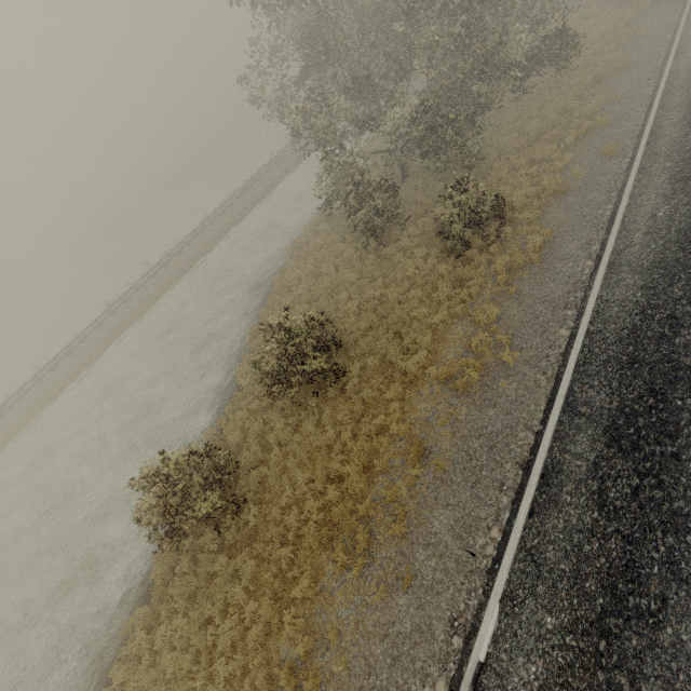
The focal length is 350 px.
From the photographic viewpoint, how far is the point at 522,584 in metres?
6.77

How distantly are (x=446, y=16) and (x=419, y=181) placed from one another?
22.2 ft

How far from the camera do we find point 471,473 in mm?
8656

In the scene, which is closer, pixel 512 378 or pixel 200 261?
pixel 512 378

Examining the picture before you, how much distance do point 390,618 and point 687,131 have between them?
18706 millimetres

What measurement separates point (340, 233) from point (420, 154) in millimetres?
5684

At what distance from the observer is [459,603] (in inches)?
282

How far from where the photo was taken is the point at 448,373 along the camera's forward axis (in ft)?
35.0

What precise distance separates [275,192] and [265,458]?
27674mm

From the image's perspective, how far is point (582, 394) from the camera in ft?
27.9

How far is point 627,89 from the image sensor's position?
54.4 feet

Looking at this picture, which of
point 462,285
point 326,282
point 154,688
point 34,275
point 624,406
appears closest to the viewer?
point 624,406

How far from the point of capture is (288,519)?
32.9 feet

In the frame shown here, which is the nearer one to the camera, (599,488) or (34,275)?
(599,488)

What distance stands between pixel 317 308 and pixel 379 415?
732 cm

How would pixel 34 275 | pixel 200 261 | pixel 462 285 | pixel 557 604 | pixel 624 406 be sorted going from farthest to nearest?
pixel 34 275
pixel 200 261
pixel 462 285
pixel 624 406
pixel 557 604

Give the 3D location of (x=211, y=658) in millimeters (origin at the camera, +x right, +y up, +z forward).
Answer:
(-3416, -7944, 8781)

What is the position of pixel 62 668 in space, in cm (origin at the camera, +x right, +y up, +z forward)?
(-877, -1000, 1069)

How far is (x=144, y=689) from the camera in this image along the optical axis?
8.73 metres

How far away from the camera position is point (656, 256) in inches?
392

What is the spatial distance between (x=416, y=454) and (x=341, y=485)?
8.44ft

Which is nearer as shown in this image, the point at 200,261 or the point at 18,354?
the point at 200,261
